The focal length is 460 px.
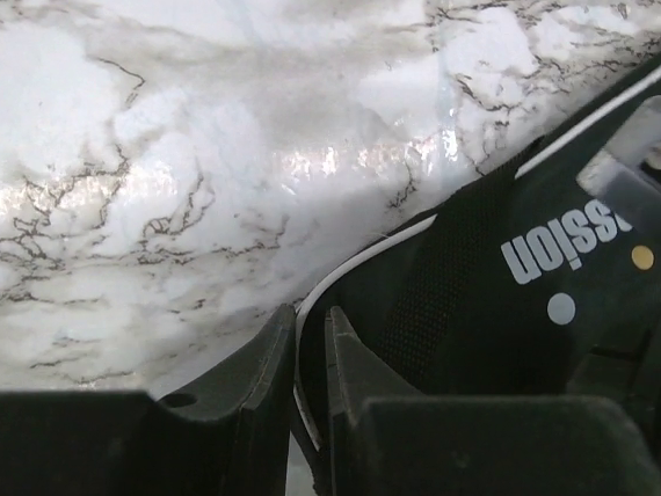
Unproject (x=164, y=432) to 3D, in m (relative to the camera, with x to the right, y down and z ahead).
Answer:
(-0.015, 0.017, 0.042)

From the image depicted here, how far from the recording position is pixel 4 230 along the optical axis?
13.7 cm

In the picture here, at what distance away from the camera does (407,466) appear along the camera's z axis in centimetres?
3.0

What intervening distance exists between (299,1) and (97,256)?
0.365 feet

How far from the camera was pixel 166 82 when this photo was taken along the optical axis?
0.150 metres

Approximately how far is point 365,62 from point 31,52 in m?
0.109

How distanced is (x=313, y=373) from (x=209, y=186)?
0.242 ft

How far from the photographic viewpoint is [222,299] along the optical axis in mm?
158

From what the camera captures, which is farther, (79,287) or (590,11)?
(590,11)

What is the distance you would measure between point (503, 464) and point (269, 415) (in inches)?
2.50

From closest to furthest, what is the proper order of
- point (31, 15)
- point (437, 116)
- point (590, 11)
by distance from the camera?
point (31, 15)
point (437, 116)
point (590, 11)

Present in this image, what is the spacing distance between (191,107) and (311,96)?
1.64 inches

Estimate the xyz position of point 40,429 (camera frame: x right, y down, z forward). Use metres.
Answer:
(-0.021, 0.013, 0.032)

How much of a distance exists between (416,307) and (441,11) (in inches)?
4.56

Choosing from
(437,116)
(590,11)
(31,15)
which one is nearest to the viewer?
(31,15)

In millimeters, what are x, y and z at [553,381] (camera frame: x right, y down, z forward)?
(79, 48, 159)

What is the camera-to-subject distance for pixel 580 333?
0.525 feet

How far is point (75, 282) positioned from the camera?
0.144 m

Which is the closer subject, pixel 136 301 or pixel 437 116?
pixel 136 301

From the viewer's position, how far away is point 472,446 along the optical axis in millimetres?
31

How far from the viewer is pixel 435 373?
0.154 m

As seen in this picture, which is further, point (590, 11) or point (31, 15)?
point (590, 11)

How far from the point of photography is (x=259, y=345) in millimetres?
107
